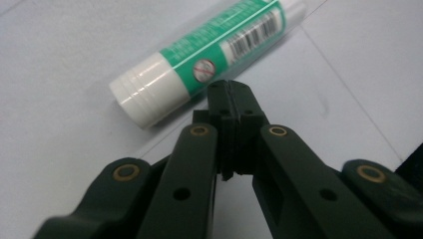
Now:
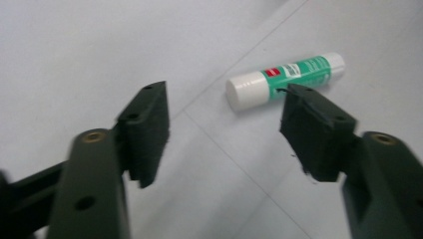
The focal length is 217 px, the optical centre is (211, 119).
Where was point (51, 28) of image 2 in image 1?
out of view
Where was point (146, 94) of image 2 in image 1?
on the gripper
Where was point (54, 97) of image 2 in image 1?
out of view
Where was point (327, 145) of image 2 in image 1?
on the gripper
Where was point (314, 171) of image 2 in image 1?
on the gripper
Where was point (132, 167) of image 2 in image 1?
on the gripper
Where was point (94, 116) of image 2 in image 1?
out of view
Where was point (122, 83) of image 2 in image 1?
out of view
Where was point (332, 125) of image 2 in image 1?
on the gripper
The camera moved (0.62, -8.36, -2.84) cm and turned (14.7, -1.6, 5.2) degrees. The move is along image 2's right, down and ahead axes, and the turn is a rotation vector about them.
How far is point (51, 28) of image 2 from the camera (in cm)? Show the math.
Match in image 1: out of view, so can't triangulate
Depth ≈ 17.8 cm
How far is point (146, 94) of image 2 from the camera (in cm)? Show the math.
Match in image 1: it moves with the camera, so can't triangulate
Depth ≈ 9.5 cm
